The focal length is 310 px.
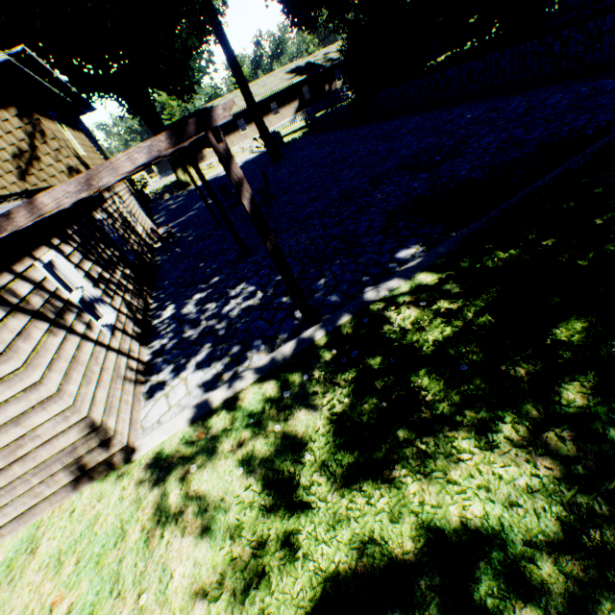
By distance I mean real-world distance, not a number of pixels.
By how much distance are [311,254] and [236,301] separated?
206 cm

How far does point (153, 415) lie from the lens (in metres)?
4.89

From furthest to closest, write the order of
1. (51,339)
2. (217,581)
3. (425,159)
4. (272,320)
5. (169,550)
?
(425,159)
(272,320)
(51,339)
(169,550)
(217,581)

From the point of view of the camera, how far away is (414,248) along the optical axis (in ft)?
18.6

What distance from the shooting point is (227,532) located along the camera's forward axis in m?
3.00

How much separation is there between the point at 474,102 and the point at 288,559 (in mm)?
15832

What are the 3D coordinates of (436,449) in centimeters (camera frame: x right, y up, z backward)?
(119, -131, -283)

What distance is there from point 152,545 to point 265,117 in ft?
154

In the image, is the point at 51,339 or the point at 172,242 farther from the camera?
the point at 172,242

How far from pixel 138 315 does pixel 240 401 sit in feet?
15.3

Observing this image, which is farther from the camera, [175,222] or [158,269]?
[175,222]

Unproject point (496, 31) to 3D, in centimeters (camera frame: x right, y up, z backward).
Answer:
(1070, 1565, -1742)

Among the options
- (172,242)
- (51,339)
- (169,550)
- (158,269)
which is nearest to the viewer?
(169,550)

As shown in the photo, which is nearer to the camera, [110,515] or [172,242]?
[110,515]

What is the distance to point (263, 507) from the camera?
3049 millimetres

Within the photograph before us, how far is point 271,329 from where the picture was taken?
547 centimetres

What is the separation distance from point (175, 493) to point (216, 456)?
0.58 m

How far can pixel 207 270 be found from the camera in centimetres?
938

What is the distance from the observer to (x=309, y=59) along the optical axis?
153 ft

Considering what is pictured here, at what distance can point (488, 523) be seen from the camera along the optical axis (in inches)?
89.0

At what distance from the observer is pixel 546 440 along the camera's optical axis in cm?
255

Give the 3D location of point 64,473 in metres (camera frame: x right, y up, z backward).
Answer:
(-3.19, -2.18, -4.04)

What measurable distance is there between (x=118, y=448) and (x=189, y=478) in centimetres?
130
